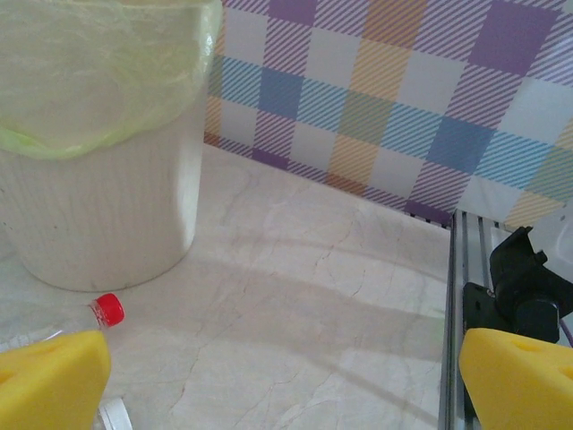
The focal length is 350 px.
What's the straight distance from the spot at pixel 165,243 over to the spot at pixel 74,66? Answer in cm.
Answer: roughly 21.6 centimetres
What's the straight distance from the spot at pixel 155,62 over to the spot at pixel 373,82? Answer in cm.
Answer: roughly 45.8 centimetres
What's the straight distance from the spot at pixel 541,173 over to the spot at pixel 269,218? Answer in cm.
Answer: roughly 46.8 centimetres
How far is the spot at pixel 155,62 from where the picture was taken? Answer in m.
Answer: roughly 0.268 metres
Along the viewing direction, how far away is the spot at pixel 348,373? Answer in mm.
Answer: roughly 371 millimetres
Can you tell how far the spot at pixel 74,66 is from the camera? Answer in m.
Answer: roughly 0.238 metres
